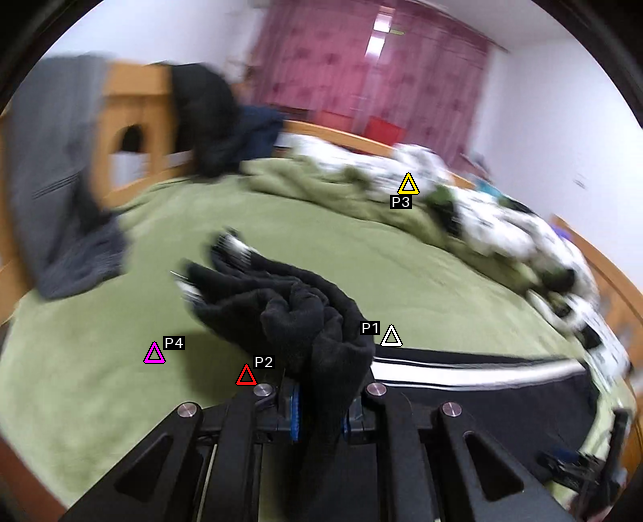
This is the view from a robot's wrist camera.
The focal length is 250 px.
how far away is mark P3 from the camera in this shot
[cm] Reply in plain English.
It's about 72.5 centimetres away.

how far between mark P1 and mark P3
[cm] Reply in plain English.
Around 55.7 centimetres, point to point.

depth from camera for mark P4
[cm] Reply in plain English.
I'd estimate 25.0 centimetres.

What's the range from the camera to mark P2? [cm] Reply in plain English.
It's roughly 26.9 centimetres from the lens.

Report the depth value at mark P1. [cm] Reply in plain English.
Approximately 38.3 centimetres.

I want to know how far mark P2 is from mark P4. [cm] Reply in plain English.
Straight line: 12.3 centimetres.

